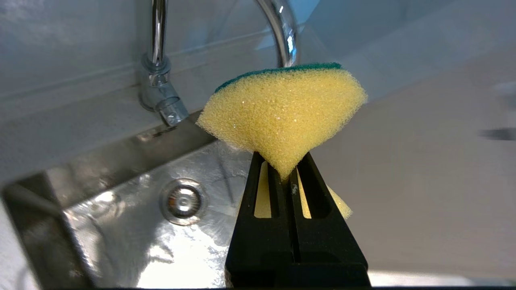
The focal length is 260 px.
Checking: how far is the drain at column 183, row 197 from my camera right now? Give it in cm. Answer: The drain at column 183, row 197 sits about 62.4 cm away.
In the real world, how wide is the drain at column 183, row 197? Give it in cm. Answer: That'd be about 10.4 cm.
